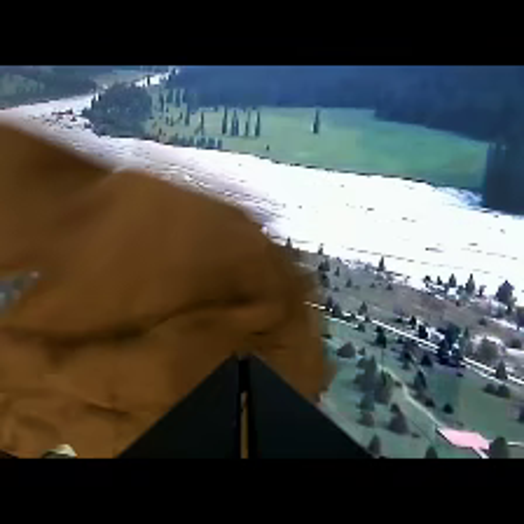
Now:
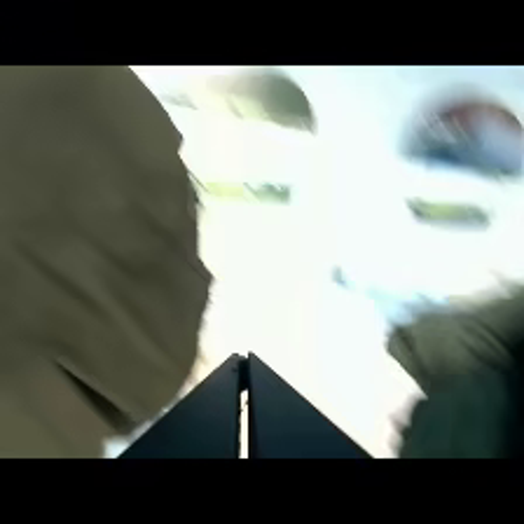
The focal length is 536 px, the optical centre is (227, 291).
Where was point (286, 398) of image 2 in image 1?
on the gripper
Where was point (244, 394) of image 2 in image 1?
moved
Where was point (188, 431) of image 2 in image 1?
on the gripper
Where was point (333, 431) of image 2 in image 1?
on the gripper
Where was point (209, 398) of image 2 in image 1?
on the gripper
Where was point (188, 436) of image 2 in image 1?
on the gripper
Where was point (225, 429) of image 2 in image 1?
on the gripper
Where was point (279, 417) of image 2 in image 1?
on the gripper
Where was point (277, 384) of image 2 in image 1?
on the gripper
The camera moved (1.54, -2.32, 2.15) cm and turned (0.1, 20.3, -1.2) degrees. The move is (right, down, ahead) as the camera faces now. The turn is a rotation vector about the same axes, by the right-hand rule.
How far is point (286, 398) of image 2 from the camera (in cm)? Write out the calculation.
Same point in image 1: it moves with the camera, so can't triangulate
Depth: about 12.9 cm
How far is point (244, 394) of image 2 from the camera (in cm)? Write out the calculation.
Same point in image 1: it moved, so can't triangulate
Depth: about 14.2 cm
